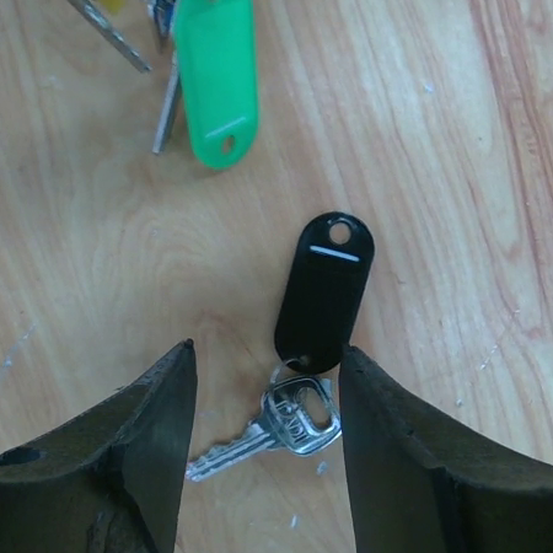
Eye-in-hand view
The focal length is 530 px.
Q1. Which side of the photo, bottom or top, should a crop start from so that the bare silver key at (283, 429) disappears before the green key at (214, 28)?
A1. bottom

Q2. With image rows numbered from the top starting at zero, is the row number of the green key at (214, 28) larger than that of the bare silver key at (283, 429)?
A2. no

